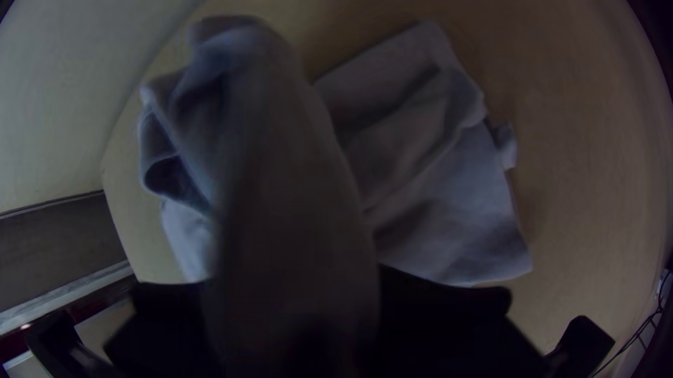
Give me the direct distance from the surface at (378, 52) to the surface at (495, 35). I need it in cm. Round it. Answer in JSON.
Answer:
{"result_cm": 11}
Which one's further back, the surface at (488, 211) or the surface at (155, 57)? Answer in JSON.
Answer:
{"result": "surface at (155, 57)"}
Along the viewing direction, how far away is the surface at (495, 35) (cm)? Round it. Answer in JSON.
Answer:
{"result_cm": 13}
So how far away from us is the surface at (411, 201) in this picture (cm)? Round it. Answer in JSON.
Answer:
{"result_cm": 14}
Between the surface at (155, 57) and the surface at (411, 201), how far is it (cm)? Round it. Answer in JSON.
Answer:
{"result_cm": 38}
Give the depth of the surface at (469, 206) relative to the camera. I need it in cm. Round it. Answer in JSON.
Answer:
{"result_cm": 13}
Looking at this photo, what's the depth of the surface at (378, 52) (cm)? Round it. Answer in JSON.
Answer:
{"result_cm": 16}
